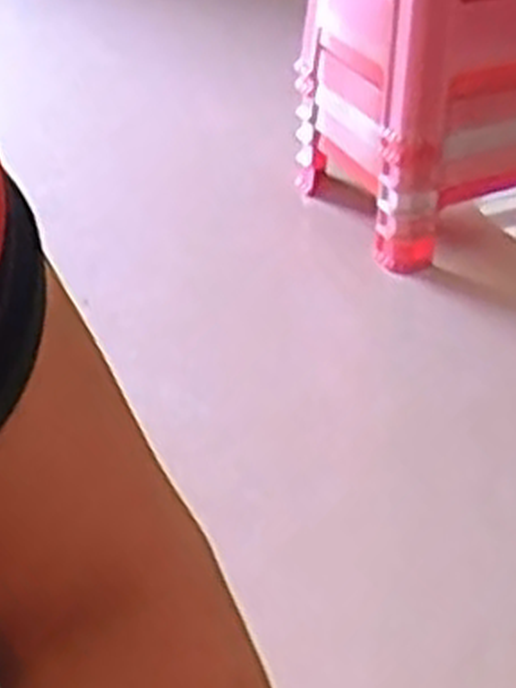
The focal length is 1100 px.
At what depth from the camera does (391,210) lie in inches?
70.15

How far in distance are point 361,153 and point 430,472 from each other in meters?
0.542

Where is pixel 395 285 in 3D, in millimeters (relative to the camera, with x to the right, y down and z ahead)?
(234, -99, 1878)

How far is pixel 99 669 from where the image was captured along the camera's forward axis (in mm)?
251

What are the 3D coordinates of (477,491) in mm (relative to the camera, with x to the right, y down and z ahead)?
(312, 210, 1554)

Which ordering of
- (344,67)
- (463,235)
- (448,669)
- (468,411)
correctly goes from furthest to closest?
1. (463,235)
2. (344,67)
3. (468,411)
4. (448,669)

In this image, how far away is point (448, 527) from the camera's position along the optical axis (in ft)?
5.161

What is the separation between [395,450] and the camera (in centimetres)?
176.7

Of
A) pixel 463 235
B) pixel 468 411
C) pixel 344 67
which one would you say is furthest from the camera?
pixel 463 235

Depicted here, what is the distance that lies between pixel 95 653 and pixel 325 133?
1744mm

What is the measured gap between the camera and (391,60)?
5.434 ft

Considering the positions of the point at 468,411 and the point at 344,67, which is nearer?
the point at 468,411

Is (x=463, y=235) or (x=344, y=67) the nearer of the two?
(x=344, y=67)

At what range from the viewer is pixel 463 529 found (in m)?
1.545

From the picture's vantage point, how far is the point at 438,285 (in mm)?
1825

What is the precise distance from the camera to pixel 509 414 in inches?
61.15

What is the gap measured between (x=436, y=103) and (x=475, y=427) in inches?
18.86

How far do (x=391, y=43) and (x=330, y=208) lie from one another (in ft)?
1.701

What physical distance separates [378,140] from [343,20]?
197 millimetres

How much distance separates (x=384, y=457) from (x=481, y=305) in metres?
0.293

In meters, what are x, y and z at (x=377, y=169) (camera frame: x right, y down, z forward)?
(0.193, -0.282, 1.788)

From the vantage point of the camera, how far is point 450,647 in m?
1.484

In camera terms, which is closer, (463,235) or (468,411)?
(468,411)
